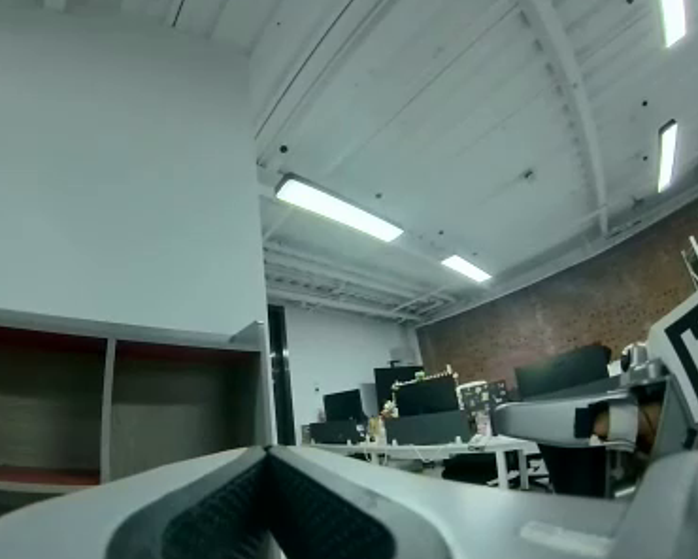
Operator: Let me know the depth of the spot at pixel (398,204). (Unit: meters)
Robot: Maybe 2.83 m.
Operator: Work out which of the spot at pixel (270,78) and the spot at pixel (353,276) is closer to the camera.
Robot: The spot at pixel (270,78), by the look of it.
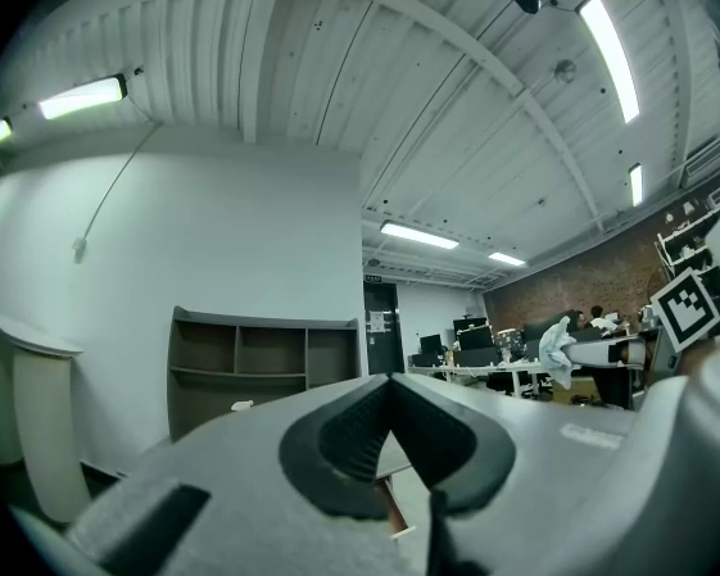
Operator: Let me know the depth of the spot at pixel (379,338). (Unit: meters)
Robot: Maybe 3.96 m.
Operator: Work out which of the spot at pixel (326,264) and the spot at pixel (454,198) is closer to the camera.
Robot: The spot at pixel (326,264), by the look of it.
